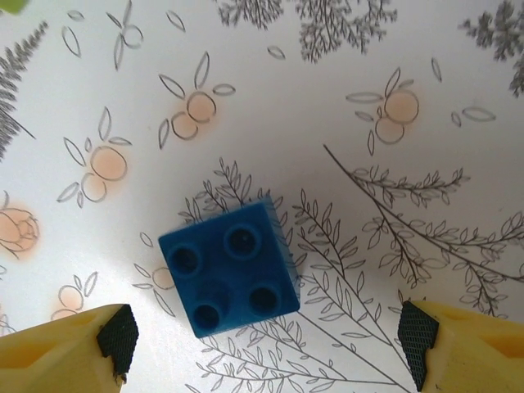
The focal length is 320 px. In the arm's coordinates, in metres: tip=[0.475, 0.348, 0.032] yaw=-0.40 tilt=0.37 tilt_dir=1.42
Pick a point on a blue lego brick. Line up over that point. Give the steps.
Blue lego brick: pixel (232, 268)
Spot straight below the gripper: (268, 318)
Offset right in the image ≈ -0.009 m
Offset up in the image ≈ 0.017 m
Image right, in the arm's axes = (cos(yaw), sin(yaw)) = (cos(-0.40), sin(-0.40)) = (0.921, -0.389)
Image up, in the arm's axes = (-sin(yaw), cos(yaw)) = (0.389, 0.921)
Move = offset right × image right + offset up × image up = -0.009 × (0.921, -0.389) + 0.017 × (0.389, 0.921) = (-0.002, 0.019) m
Goal = tip + move = (0.475, 0.348) + (-0.002, 0.019) = (0.473, 0.367) m
Distance to move = √((-0.002)² + 0.019²) = 0.019 m
Lined up before the move (within 0.02 m)? 0.019 < 0.02, so yes
